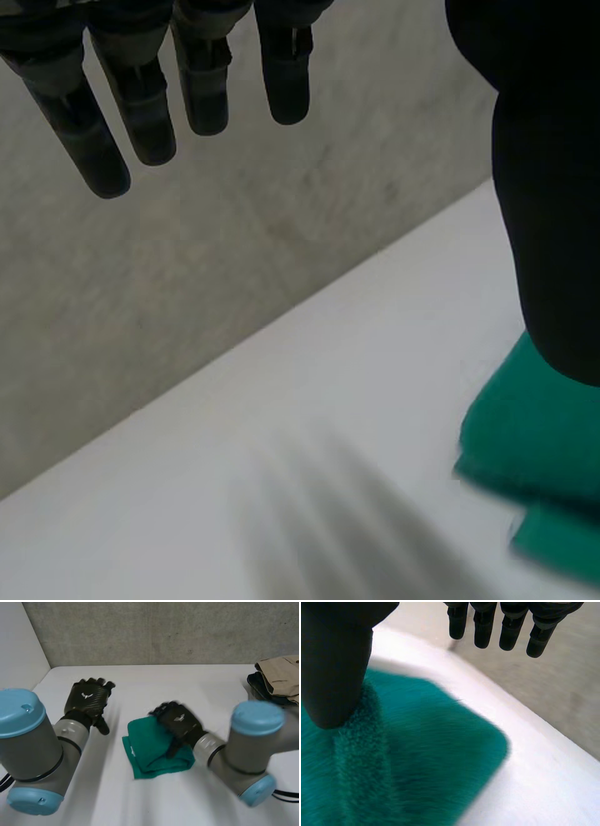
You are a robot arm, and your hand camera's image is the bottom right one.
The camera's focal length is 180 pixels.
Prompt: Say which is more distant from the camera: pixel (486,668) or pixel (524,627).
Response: pixel (486,668)

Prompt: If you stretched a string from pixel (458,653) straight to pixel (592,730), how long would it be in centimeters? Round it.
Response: 62 centimetres

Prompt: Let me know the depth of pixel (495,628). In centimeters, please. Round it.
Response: 74 centimetres

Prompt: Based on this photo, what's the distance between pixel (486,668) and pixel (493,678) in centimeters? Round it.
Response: 6 centimetres

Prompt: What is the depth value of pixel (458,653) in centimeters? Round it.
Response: 89 centimetres

